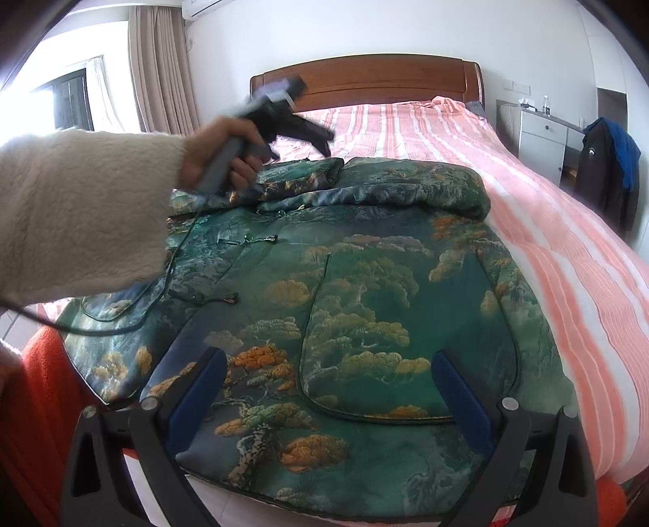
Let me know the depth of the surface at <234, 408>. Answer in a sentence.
In camera coordinates, the surface at <234, 408> has a depth of 4.8 in.
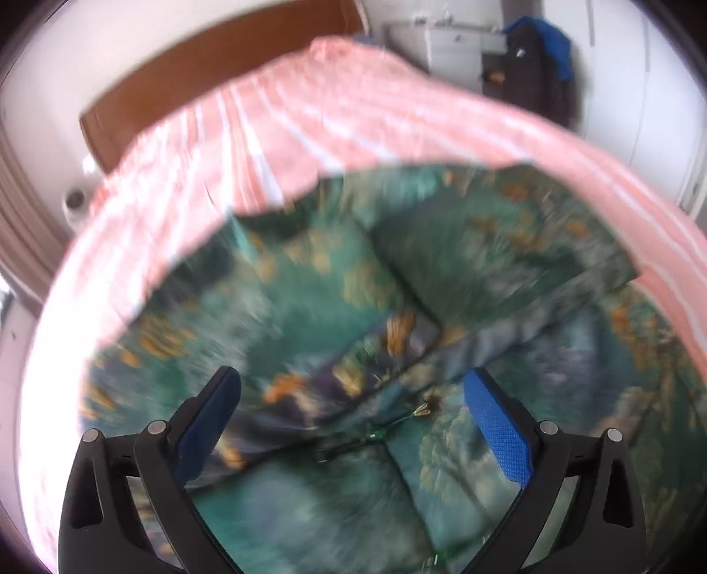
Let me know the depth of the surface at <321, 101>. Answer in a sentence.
In camera coordinates, the surface at <321, 101> has a depth of 29.9 in.
